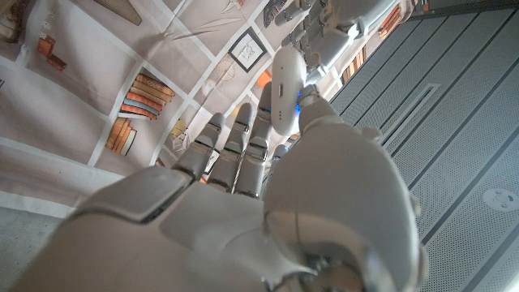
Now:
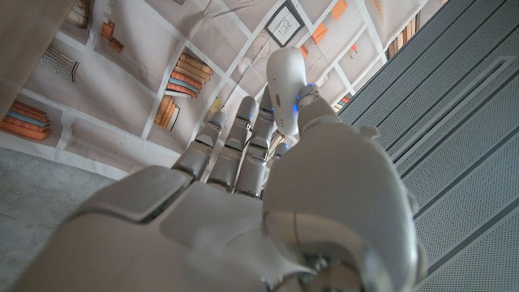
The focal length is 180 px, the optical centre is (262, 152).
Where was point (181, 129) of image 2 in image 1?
[138, 153]
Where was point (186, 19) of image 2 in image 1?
[143, 39]
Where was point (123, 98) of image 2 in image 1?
[65, 121]
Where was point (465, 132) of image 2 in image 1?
[410, 146]
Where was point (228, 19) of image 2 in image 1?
[190, 42]
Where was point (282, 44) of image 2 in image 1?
[246, 68]
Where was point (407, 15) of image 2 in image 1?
[355, 47]
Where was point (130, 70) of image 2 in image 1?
[75, 90]
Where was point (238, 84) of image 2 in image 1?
[202, 106]
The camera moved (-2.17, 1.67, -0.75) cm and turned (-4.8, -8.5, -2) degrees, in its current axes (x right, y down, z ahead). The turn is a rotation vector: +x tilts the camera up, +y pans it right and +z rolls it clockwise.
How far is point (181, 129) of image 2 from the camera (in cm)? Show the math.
Same point in image 1: (138, 153)
Lens distortion: small
Without the rotation = (138, 153) rotated by (4.8, 8.5, 2) degrees = (174, 135)
Shift in x = 174 - 181 = -7 px, too small to triangulate
Depth by eye ~ 68.8 cm
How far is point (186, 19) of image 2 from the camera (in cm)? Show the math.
Same point in image 1: (143, 39)
Lens distortion: small, but non-square pixels can throw off triangulation
Depth by eye ~ 53.9 cm
